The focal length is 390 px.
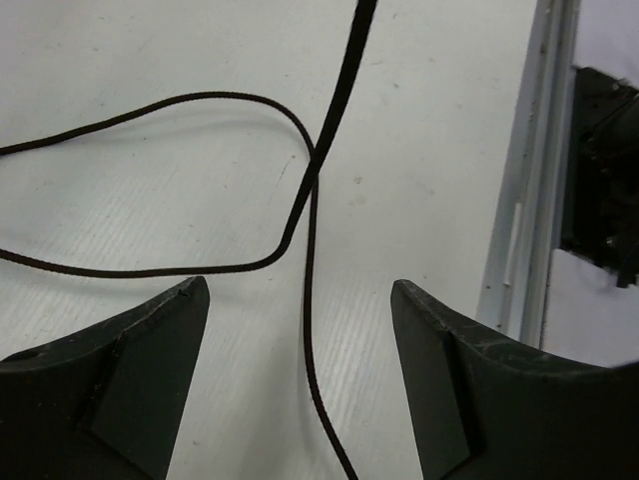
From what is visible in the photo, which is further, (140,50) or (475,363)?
(140,50)

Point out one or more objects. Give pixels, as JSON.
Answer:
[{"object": "black cable", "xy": [307, 300]}]

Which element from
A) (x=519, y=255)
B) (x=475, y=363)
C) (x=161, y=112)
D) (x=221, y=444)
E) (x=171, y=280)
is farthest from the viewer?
(x=519, y=255)

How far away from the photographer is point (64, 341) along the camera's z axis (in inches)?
3.43

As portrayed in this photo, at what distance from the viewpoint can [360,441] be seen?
21.5cm

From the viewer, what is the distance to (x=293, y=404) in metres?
0.215

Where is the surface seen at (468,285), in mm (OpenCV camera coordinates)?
(106, 28, 265)

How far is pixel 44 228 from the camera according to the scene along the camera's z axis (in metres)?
0.222

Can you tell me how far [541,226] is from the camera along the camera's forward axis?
301mm

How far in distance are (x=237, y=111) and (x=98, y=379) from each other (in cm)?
23.6

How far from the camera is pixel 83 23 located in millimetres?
280

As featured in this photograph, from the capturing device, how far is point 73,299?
21.1 cm

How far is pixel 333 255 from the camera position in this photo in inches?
9.96

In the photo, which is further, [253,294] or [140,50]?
[140,50]

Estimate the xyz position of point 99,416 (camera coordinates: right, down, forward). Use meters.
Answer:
(-0.042, 0.034, 0.077)

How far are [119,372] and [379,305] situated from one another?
183mm

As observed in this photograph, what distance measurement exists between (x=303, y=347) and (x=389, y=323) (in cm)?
5.7

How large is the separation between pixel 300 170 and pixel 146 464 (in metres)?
0.205
